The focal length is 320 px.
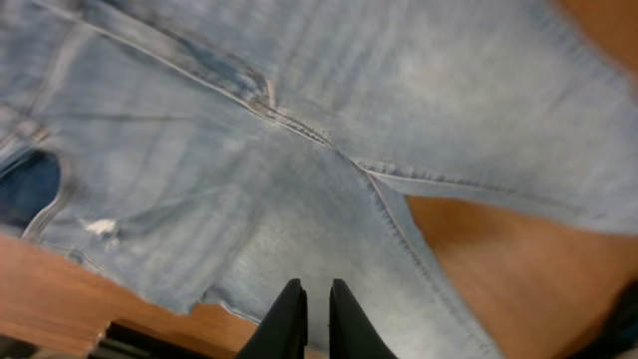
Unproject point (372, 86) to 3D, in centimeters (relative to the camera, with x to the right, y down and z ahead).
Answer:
(5.0, -9.0, 30.8)

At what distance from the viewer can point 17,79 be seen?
0.784ft

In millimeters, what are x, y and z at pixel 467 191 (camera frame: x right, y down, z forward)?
(176, 13, 385)

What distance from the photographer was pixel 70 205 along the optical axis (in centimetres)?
28.3

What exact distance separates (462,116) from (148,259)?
35.6 centimetres

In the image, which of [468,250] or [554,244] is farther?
[554,244]

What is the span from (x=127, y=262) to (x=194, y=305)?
8.6 cm

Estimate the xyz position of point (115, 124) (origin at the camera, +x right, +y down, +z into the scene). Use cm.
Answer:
(-17.0, -4.7, 26.6)

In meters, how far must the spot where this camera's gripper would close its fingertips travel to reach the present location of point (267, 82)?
0.227

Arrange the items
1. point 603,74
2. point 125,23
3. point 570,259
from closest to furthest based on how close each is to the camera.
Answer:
point 125,23 < point 603,74 < point 570,259

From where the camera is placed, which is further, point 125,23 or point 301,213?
point 301,213

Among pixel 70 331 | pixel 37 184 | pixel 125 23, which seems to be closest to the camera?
pixel 125 23

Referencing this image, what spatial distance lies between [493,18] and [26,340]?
22.14 inches

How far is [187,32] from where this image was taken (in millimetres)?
254

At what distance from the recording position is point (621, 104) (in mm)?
393

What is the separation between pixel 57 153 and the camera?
264 mm

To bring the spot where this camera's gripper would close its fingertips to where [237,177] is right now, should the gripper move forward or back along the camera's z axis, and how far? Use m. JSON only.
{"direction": "forward", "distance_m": 0.214}

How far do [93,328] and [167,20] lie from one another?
315 millimetres

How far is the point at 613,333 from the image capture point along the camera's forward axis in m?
0.572

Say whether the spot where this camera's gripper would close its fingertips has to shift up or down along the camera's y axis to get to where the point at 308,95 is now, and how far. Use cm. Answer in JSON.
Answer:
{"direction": "up", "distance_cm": 11.2}

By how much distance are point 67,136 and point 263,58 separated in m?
0.173

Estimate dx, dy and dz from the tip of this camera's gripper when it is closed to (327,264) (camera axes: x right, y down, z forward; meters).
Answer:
(0.010, 0.064, 0.280)

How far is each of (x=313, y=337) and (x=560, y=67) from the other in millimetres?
429

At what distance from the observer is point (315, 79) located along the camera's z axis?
293mm

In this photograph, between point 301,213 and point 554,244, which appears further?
point 554,244

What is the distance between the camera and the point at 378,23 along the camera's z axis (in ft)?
0.942

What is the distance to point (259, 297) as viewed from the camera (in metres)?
0.370
